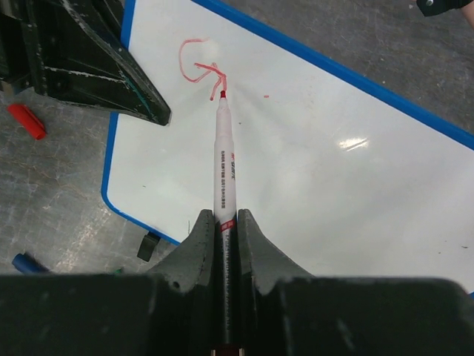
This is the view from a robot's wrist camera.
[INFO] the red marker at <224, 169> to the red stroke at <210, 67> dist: 8 cm
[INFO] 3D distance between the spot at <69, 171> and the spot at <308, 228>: 24 cm
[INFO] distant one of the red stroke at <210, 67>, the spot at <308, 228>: the spot at <308, 228>
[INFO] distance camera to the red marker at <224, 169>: 15 cm
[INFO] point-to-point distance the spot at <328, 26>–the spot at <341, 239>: 24 cm
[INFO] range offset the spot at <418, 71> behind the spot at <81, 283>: 33 cm
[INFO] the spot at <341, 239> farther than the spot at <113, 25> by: 5 cm
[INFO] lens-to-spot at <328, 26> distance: 36 cm
